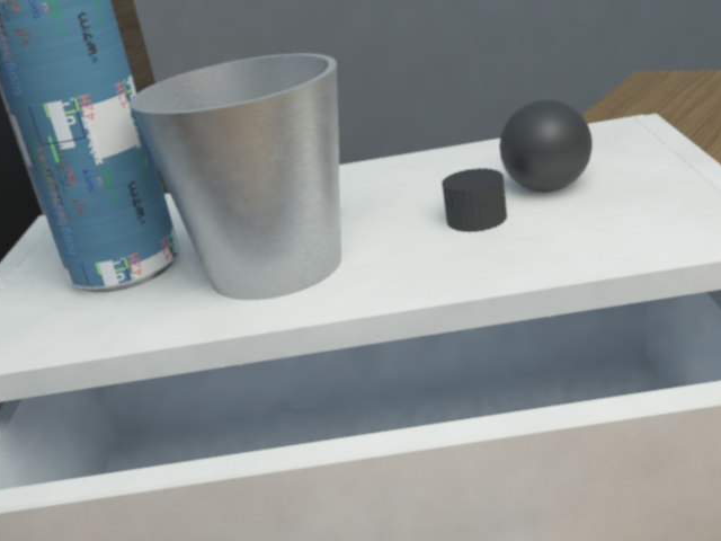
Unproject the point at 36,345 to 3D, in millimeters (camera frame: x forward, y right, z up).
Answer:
(355, -132, -31)

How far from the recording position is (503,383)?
481 millimetres

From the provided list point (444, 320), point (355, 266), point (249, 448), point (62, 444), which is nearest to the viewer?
point (444, 320)

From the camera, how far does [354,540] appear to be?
11.47 inches

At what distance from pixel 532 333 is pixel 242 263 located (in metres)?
0.19

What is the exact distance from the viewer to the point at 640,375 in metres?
0.47

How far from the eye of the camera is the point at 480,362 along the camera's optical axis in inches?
18.96

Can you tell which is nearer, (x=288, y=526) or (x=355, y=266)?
(x=288, y=526)

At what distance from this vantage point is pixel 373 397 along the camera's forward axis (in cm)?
49.0

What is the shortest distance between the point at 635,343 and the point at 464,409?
103mm

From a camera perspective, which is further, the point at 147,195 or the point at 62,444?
the point at 62,444

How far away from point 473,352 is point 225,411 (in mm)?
144

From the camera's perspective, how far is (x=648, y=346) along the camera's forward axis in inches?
18.76

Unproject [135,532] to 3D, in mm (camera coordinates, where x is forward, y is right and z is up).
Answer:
(288, -75, -87)

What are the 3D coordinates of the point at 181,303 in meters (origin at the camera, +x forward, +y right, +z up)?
(0.368, -0.076, -0.014)

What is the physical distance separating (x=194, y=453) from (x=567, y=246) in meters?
0.23

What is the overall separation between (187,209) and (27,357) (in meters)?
0.09

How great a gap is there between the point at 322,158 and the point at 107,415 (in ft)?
0.75

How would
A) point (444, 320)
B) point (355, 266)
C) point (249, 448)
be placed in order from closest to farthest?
1. point (444, 320)
2. point (355, 266)
3. point (249, 448)

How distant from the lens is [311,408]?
490 millimetres

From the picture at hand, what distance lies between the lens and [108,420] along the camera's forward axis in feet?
1.59

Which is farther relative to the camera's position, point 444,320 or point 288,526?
point 444,320

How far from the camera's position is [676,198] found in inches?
14.98
